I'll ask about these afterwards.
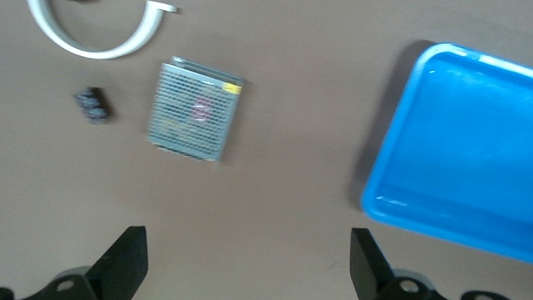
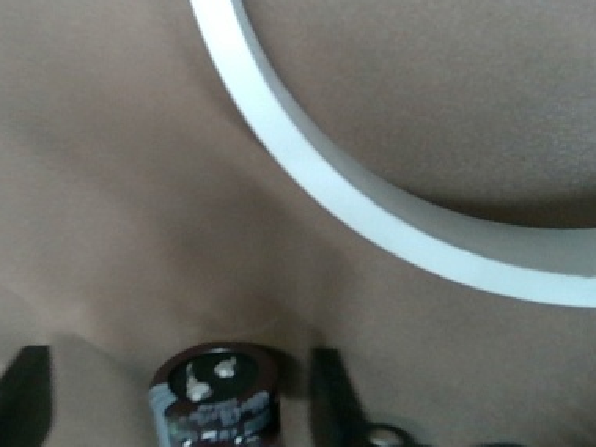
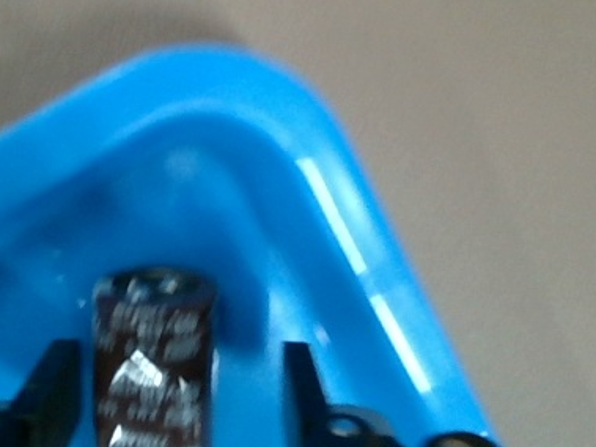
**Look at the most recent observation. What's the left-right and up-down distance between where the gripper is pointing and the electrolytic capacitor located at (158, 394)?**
left 0.1 in, up 0.6 in

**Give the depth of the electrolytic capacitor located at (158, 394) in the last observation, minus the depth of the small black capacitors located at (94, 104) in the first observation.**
-13.2 in

